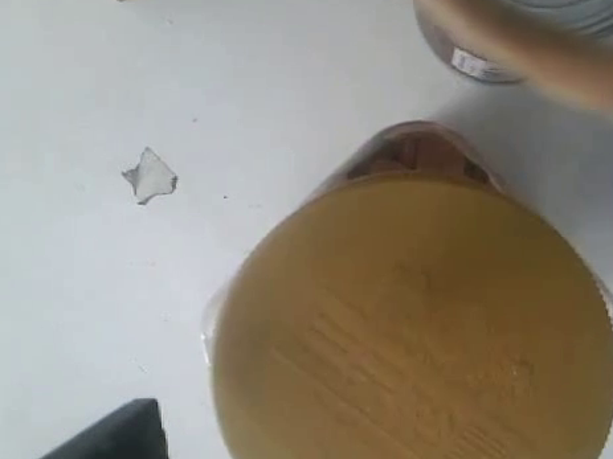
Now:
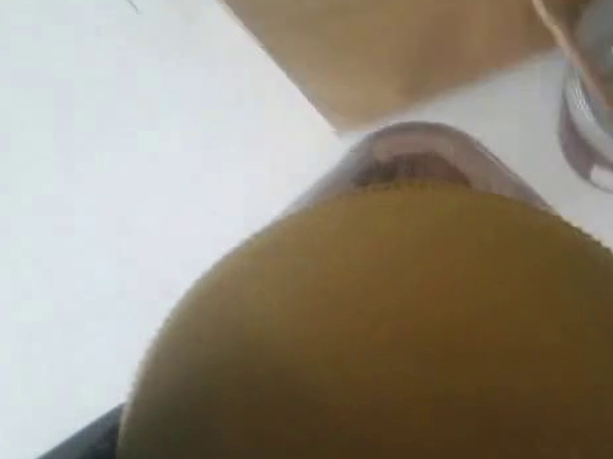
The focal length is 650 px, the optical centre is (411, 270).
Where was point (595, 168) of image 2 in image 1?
[456, 54]
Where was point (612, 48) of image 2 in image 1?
out of view
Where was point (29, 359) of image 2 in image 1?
out of view
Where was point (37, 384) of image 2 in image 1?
out of view
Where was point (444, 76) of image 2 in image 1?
out of view
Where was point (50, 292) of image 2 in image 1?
out of view
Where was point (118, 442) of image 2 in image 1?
on the gripper
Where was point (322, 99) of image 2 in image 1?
out of view
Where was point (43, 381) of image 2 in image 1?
out of view
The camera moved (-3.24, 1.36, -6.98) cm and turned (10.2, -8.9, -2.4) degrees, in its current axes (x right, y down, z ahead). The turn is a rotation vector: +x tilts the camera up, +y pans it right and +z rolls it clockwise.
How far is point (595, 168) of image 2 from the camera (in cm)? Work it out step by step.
Same point in image 1: (456, 54)
Lens distortion: small
Corrected for the turn = (456, 54) rotated by (-10.2, 8.9, 2.4) degrees = (562, 177)
Disparity in x = 562 - 595 = -33 px
Pixels from centre = 562 - 411 = 151 px
Depth = (focal length * move right - pixels from centre * move ahead) / disparity = (650 * (-3.24) - 151 * (-6.98)) / (-33) = (-2106 - (-1053.98)) / (-33) = -1052.02 / (-33) = 31.9 cm
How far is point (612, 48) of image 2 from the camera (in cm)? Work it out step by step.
Same point in image 1: out of view, so can't triangulate
Depth by eye ~ 24.3 cm
